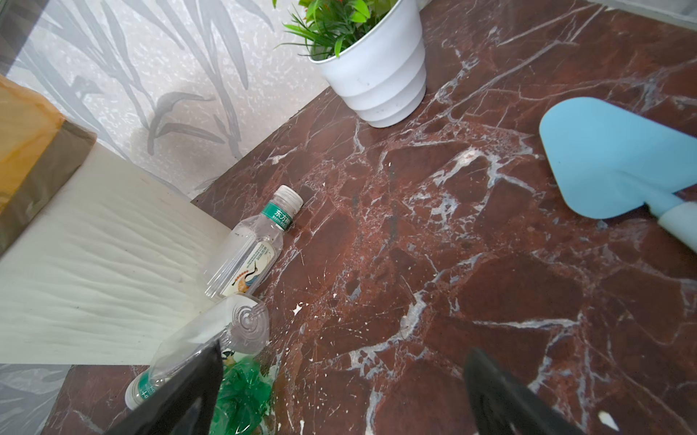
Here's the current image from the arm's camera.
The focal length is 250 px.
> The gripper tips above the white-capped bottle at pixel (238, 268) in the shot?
No.
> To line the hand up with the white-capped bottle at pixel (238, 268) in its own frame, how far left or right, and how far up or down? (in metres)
The alignment correction needed for the white-capped bottle at pixel (238, 268) in the tool frame is 0.119 m to the left and 0.095 m down.
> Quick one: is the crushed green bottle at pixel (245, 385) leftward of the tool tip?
Yes.
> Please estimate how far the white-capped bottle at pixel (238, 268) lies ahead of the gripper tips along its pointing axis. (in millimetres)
About 179 mm along the axis.
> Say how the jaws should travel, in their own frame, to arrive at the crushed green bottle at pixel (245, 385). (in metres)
You'd move 0.088 m to the left, 0.152 m down and 0.082 m forward.
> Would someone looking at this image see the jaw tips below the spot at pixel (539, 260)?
Yes.
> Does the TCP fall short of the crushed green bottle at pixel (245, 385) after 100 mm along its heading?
No.
